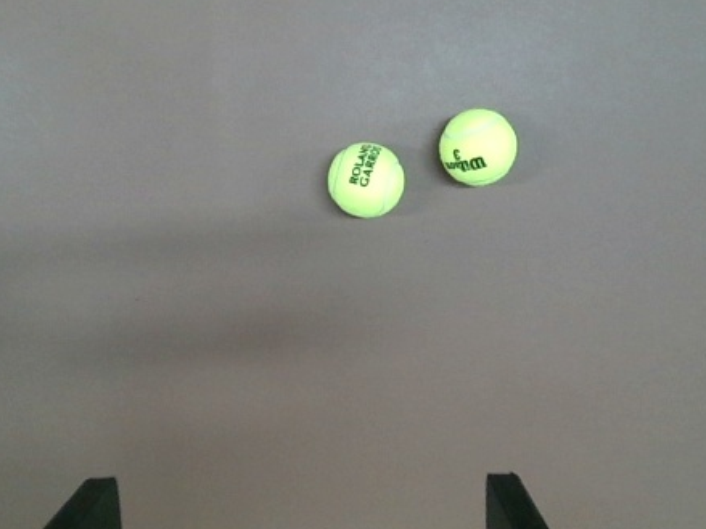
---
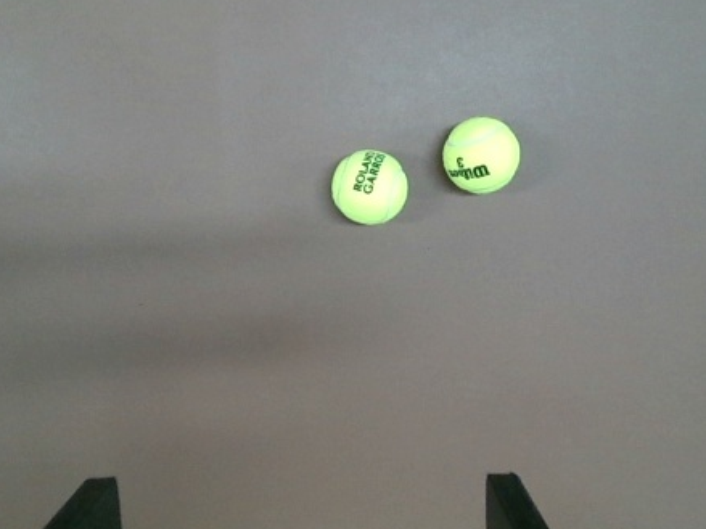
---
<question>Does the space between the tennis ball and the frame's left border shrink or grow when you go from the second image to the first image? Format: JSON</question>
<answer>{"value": "grow"}</answer>
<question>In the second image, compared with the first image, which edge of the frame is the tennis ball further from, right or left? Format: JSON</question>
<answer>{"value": "right"}</answer>
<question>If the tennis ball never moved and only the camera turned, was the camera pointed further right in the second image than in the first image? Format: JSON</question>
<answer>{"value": "yes"}</answer>
